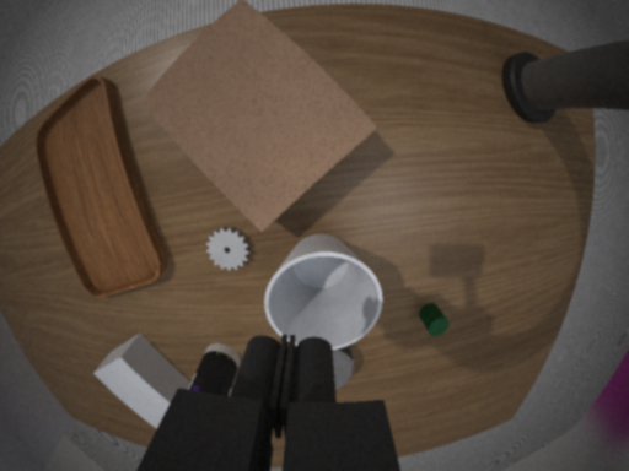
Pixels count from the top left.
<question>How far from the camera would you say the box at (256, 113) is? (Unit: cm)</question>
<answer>18.2 centimeters</answer>
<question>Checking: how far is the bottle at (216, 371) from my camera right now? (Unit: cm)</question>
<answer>26.7 centimeters</answer>
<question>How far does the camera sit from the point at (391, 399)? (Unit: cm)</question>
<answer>35.4 centimeters</answer>
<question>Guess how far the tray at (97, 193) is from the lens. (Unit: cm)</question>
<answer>24.4 centimeters</answer>
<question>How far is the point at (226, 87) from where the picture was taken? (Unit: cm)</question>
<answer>17.5 centimeters</answer>
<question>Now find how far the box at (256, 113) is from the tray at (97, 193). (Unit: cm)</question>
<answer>23.6 centimeters</answer>
